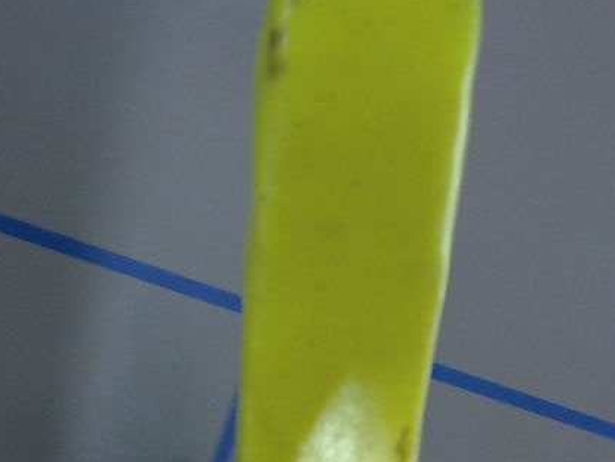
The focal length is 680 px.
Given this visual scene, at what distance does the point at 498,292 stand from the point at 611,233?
7.7cm

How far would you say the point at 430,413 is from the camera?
426mm

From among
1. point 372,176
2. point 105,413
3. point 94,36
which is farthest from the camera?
point 105,413

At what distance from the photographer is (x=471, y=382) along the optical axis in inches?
16.83

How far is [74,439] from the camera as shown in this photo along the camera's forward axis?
1.282 ft

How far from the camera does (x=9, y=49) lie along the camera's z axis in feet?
1.162

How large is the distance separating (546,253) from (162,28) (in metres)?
0.260

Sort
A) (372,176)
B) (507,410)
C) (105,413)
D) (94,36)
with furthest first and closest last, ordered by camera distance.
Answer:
(507,410) > (105,413) > (94,36) > (372,176)

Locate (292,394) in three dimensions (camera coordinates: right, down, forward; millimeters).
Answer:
(-3, 28, 117)

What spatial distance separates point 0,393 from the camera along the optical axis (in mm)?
380

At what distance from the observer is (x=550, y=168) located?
0.416 m

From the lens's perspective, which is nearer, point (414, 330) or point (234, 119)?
point (414, 330)

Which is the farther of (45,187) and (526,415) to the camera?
(526,415)

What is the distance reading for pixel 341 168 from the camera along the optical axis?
0.107 metres

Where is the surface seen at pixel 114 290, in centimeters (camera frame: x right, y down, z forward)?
(-11.0, 3.4, 38.2)

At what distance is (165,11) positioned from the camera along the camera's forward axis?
0.365 meters

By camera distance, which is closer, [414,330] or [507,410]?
[414,330]

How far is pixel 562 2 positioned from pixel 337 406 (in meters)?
0.356

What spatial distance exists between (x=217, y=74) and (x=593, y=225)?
9.53 inches

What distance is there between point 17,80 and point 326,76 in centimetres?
30.5

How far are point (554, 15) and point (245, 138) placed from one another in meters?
0.191

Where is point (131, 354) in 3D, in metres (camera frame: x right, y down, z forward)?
(-0.102, 0.072, 0.389)

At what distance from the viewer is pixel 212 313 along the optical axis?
394 mm
